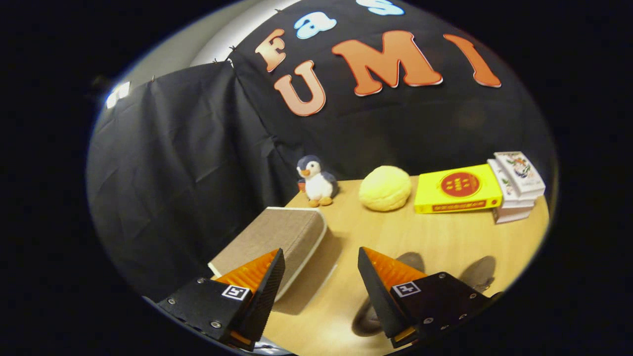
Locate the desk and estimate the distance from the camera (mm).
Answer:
(435, 242), 307 mm

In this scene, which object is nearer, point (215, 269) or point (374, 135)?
point (215, 269)

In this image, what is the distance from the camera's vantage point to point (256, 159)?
997mm

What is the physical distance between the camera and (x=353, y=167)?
851mm

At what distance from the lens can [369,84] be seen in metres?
0.52

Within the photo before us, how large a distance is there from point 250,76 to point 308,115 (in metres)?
0.57

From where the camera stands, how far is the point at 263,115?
952mm

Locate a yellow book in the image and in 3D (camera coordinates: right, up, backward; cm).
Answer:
(457, 188), at (40.0, -1.5, -35.5)

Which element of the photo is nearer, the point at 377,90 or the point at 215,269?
the point at 215,269

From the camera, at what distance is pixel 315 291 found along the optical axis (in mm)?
314

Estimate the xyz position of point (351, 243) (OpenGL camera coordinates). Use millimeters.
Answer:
(86, -193, -433)

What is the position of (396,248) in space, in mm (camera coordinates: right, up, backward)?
(189, -188, -351)

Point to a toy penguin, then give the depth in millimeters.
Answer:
(316, 181), 644 millimeters

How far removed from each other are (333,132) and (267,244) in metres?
0.68

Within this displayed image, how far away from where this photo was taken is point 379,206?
18.84 inches

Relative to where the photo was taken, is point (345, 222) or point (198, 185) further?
point (198, 185)

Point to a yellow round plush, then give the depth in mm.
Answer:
(385, 188), 452 mm

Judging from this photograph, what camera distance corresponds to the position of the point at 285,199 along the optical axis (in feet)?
3.75

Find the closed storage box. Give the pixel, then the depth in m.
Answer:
(284, 237), 0.306 m

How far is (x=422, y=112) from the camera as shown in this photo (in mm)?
481

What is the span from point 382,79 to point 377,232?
633 millimetres

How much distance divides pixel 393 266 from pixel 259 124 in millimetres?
1119
